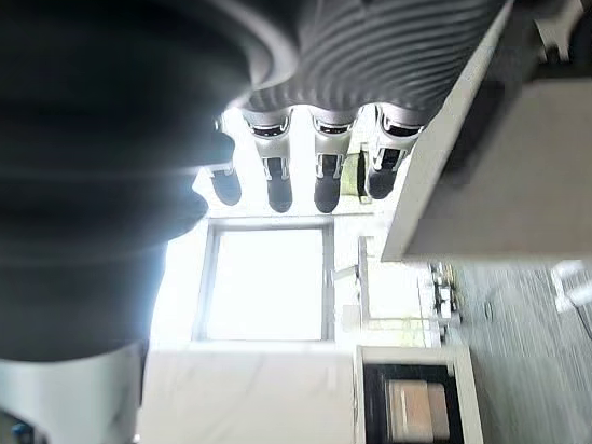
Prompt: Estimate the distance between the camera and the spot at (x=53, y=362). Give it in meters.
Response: 0.144

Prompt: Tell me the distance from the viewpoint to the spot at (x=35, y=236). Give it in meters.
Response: 0.115

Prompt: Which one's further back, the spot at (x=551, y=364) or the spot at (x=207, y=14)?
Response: spot at (x=551, y=364)

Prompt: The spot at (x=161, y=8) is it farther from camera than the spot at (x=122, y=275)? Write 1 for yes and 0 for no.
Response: 0

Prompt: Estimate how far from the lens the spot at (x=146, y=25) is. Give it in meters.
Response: 0.108

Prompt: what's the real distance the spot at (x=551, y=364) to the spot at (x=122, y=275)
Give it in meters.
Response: 1.599

